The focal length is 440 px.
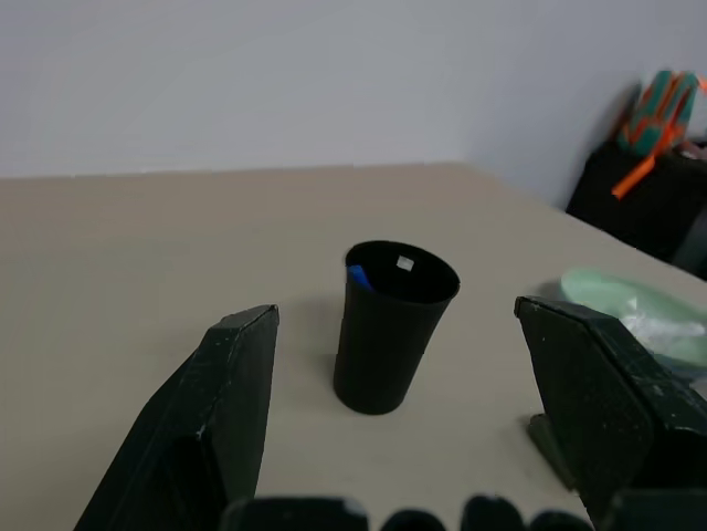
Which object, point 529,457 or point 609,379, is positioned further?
point 529,457

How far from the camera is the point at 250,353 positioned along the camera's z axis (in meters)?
0.080

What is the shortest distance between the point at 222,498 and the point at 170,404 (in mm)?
16

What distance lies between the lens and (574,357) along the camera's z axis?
0.080 metres

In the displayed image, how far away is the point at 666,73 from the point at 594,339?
1.318m

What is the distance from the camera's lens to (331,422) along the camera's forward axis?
0.970 ft

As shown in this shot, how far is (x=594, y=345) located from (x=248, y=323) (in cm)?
6.2

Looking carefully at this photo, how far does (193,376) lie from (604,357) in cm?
6.7

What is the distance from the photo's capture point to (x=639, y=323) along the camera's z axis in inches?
18.53

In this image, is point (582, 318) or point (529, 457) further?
point (529, 457)

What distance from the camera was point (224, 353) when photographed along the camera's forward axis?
7.3cm

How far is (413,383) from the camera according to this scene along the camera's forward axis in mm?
336

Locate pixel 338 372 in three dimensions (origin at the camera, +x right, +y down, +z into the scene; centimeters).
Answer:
(-1.1, 7.4, 30.8)

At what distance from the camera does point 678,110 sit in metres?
1.059

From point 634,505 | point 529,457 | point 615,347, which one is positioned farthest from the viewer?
point 529,457

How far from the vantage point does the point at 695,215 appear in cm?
104.2

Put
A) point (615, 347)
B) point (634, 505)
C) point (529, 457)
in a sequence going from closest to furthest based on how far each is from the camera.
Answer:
1. point (634, 505)
2. point (615, 347)
3. point (529, 457)

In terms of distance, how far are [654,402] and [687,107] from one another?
1333 millimetres

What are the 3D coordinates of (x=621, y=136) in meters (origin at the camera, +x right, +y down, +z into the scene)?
(0.728, -0.356, 1.171)

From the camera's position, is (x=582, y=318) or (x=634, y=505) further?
(x=582, y=318)

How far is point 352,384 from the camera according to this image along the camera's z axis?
29.9 centimetres

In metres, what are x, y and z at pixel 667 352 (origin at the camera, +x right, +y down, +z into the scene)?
(0.323, 0.088, 0.442)

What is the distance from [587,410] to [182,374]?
2.71 inches
